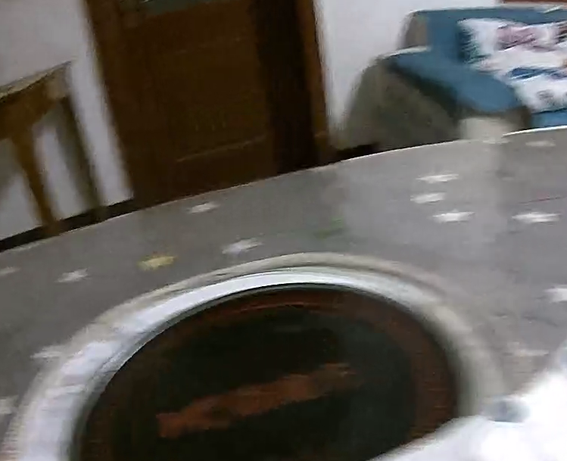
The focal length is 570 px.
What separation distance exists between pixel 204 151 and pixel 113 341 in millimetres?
2093

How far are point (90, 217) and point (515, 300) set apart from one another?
2.117 meters

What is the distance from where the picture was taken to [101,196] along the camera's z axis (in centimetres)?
221.4

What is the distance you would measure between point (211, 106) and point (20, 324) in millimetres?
2019

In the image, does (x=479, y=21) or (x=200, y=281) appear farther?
(x=479, y=21)

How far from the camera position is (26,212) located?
216.4 cm

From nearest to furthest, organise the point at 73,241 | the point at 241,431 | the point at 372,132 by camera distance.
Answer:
the point at 241,431 < the point at 73,241 < the point at 372,132

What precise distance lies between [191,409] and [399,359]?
12.2 centimetres

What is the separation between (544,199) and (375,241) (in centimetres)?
16.5

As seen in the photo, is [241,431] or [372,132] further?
[372,132]

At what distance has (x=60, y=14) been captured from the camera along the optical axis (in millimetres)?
1912

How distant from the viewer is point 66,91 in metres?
1.904

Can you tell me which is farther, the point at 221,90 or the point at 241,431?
the point at 221,90

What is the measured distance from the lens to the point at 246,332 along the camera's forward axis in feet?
1.187

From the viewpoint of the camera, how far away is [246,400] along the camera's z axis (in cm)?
30.2

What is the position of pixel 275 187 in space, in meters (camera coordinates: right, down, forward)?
(-0.008, -0.044, 0.579)

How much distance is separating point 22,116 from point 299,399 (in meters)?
1.318

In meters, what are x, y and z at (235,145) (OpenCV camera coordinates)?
(-0.210, -0.371, 2.439)

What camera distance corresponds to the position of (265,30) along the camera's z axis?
2.282 metres

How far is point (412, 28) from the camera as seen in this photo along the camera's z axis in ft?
6.953

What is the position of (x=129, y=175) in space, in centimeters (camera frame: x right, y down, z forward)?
(-61.4, -23.6, 220.4)

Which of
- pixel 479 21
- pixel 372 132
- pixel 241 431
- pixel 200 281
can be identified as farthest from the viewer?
pixel 372 132

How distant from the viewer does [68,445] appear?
293 mm
